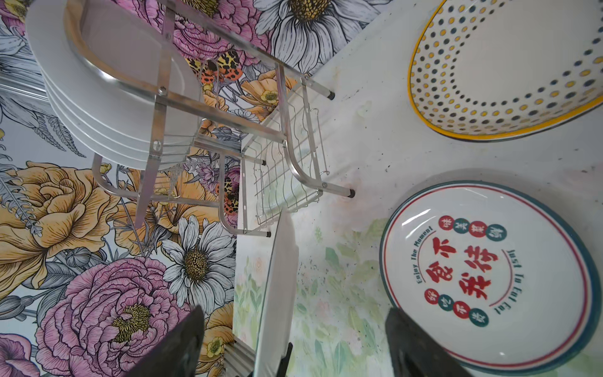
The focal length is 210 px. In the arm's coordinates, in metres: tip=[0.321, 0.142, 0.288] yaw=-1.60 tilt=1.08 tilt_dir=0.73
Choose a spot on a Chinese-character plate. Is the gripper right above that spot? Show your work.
Chinese-character plate: pixel (488, 271)
Where the gripper would land: (469, 276)
Offset right in the image: about 0.019 m
Offset up in the image: about 0.007 m
Image right, in the arm's axes = (cos(yaw), sin(yaw)) = (cos(-1.60), sin(-1.60)) = (-0.029, -1.000)
Image up, in the arm's axes = (-sin(yaw), cos(yaw)) = (1.000, -0.029)
Move = offset right * image right + offset up * image up = 0.019 * (-0.029, -1.000) + 0.007 * (1.000, -0.029) = (0.006, -0.019) m
New position = tip + move = (0.321, 0.142) + (0.006, -0.019) = (0.327, 0.123) m
Distance to move = sqrt(0.006^2 + (-0.019)^2) = 0.01992 m
Lined up (within 0.02 m)? 0.01992 < 0.02, so yes
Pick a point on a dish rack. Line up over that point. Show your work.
Dish rack: pixel (281, 139)
Where the gripper would land: (469, 276)
Offset right in the image: about -0.178 m
Offset up in the image: about 0.194 m
Image right, in the arm's axes = (cos(yaw), sin(yaw)) = (cos(-1.60), sin(-1.60)) = (-0.029, -1.000)
Image up, in the arm's axes = (-sin(yaw), cos(yaw)) = (1.000, -0.029)
Move = offset right * image right + offset up * image up = -0.178 * (-0.029, -1.000) + 0.194 * (1.000, -0.029) = (0.199, 0.172) m
New position = tip + move = (0.321, 0.142) + (0.199, 0.172) = (0.520, 0.314) m
Distance to move = sqrt(0.199^2 + 0.172^2) = 0.263 m
Lined up to begin with (within 0.02 m)? 0.263 >= 0.02, so no
